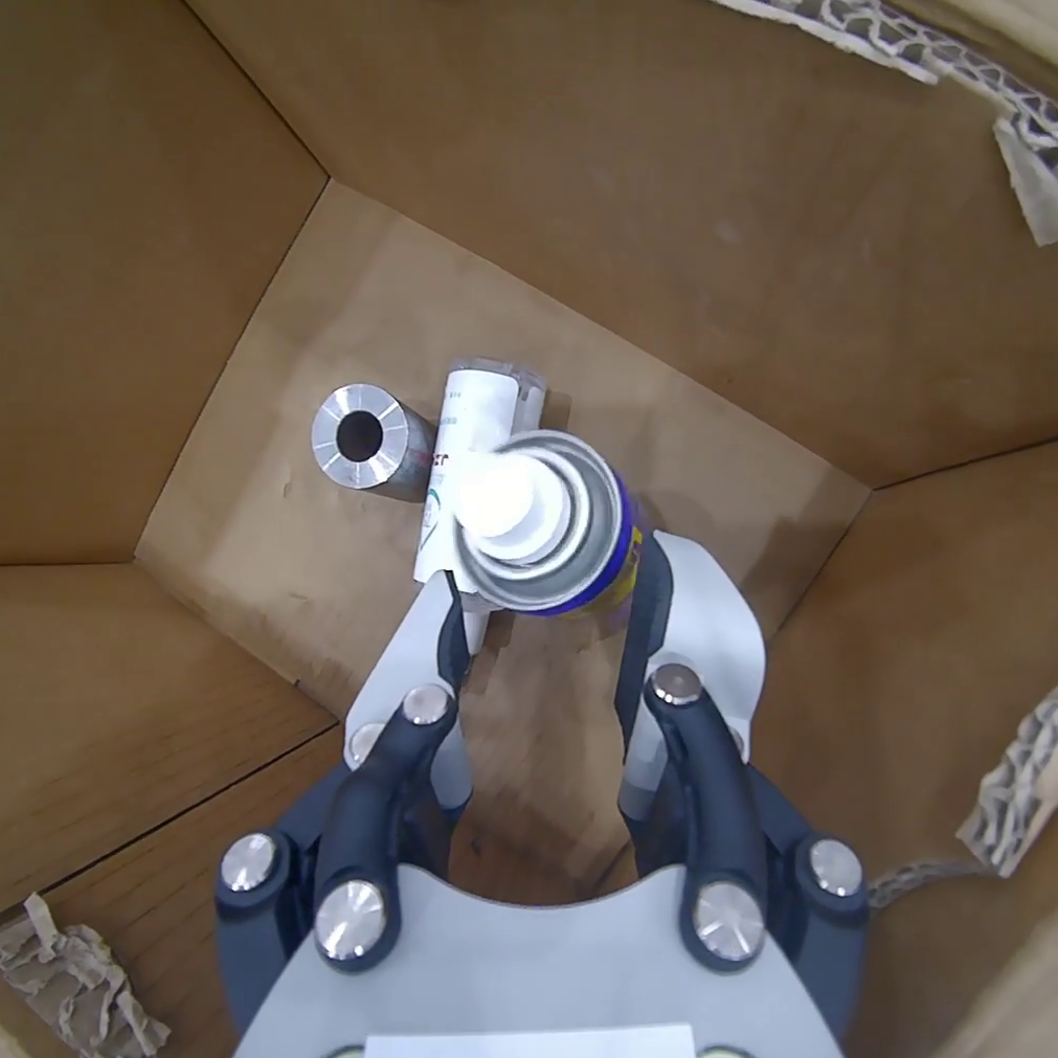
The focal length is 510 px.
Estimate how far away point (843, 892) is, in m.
0.06
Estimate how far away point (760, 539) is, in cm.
21.3
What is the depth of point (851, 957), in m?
0.06
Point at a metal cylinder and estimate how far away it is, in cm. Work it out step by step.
Pixel: (372, 443)
Edge pixels: (362, 490), (384, 390)
Size in pixels = √((384 − 362)² + (490 − 390)²) = 102 px
Real size ≈ 3.7 cm
Depth = focal length × real size ÷ size in pixels = 510 × 3.7 ÷ 102 = 18.5 cm
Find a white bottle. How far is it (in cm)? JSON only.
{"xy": [492, 401], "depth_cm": 18.4}
